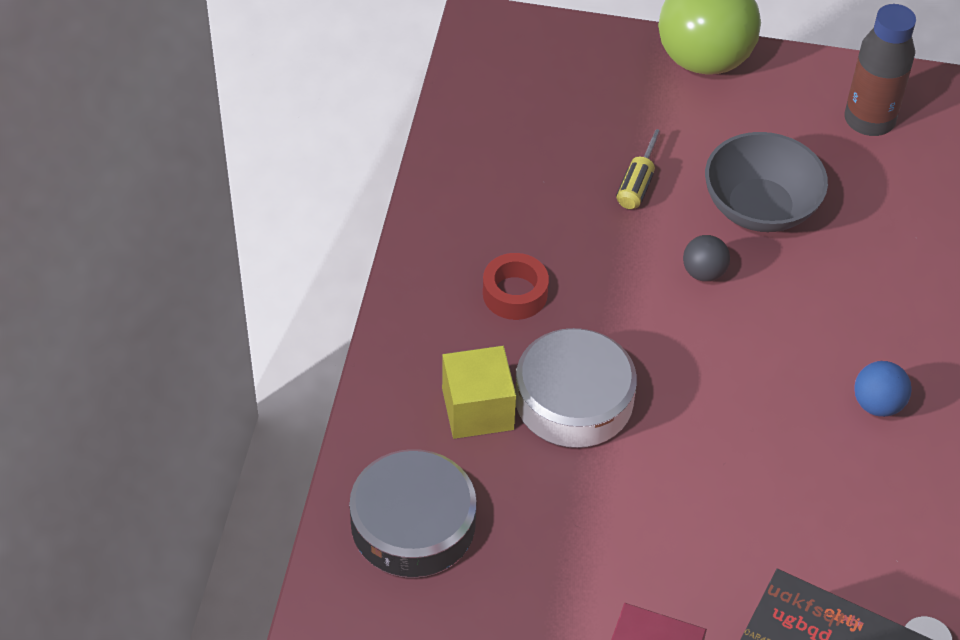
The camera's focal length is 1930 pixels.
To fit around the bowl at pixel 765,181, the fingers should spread 0.1 m.
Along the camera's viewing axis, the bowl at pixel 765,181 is 1.5 m out.
